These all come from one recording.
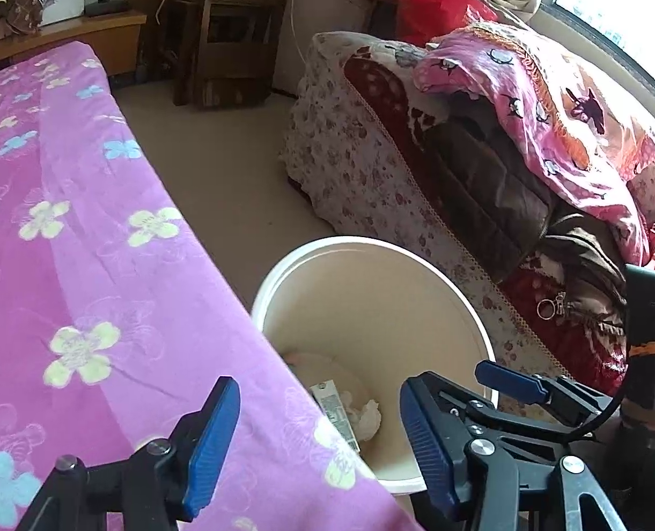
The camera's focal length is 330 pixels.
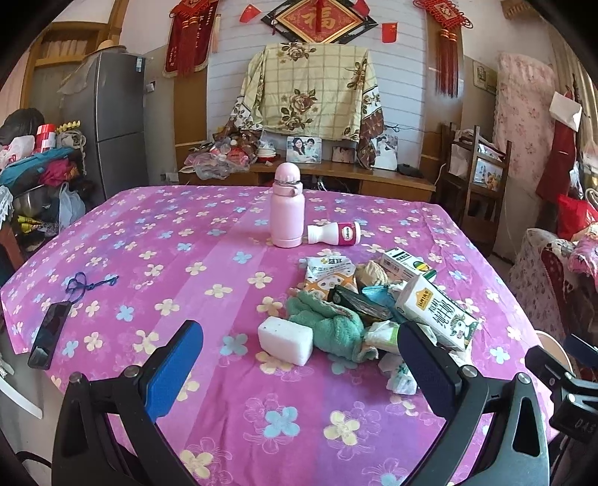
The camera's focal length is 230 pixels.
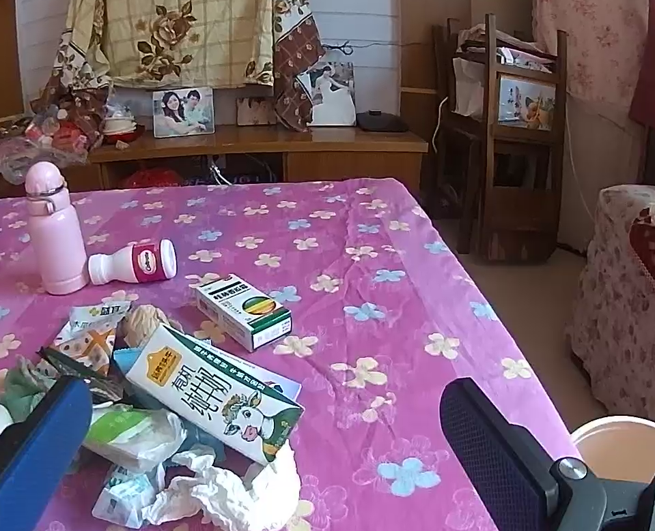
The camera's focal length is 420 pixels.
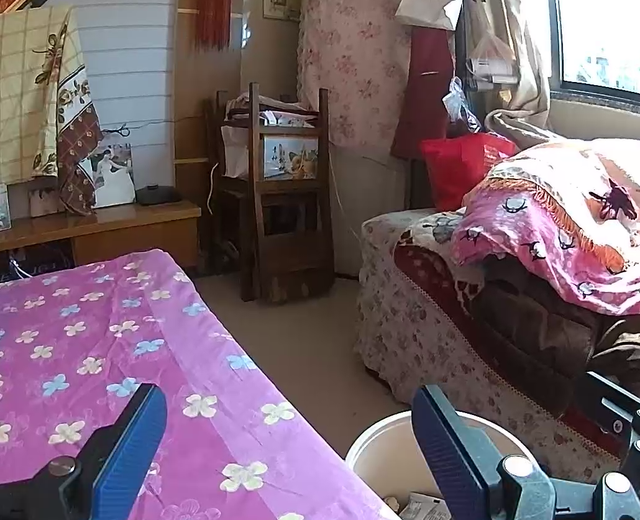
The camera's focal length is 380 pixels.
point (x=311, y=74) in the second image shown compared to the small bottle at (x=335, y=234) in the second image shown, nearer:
small bottle at (x=335, y=234) in the second image shown
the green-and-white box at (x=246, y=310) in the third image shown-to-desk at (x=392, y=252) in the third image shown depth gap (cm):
19
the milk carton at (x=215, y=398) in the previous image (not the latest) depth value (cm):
26
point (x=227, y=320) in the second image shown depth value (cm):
30
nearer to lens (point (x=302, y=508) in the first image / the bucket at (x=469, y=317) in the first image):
point (x=302, y=508) in the first image
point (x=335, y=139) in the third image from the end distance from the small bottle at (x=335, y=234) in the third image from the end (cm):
130
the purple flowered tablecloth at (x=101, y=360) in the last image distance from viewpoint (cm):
42
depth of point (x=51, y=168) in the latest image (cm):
117
